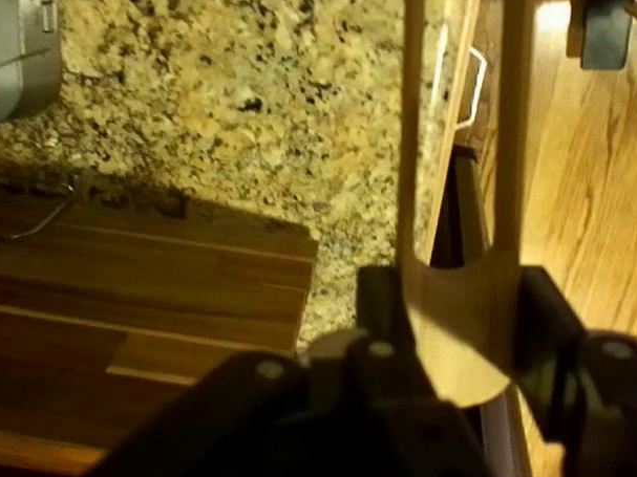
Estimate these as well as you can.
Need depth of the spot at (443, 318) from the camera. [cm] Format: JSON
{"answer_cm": 16.7}
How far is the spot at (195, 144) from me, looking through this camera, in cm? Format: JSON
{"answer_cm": 69.2}
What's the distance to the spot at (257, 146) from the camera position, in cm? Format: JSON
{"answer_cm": 68.7}
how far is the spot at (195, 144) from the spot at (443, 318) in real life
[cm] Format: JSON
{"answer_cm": 55.3}
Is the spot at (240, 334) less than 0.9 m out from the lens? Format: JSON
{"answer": true}
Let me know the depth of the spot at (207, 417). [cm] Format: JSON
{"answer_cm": 10.7}
